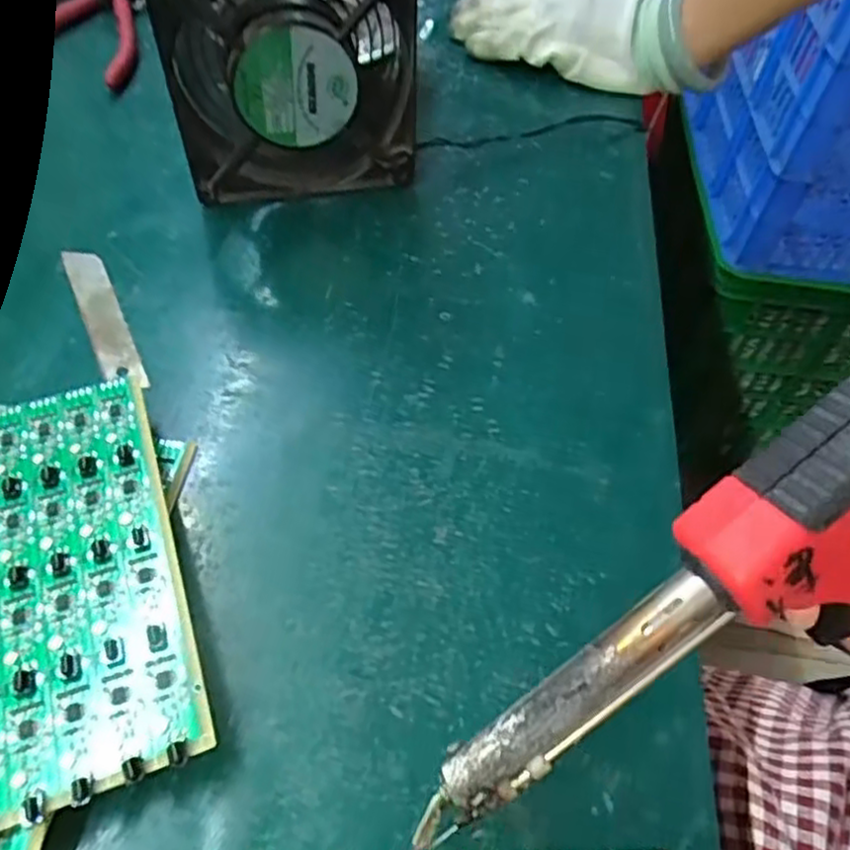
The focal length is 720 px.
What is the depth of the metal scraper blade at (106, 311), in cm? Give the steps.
Endpoints: (90, 252), (142, 388)
Actual span ≈ 6.9 cm
Apparent span = √((142 - 90)² + (388 - 252)²) = 146 px
Distance from the camera = focal length · actual span / apparent span = 720 · 6.9 / 146 = 34.0 cm
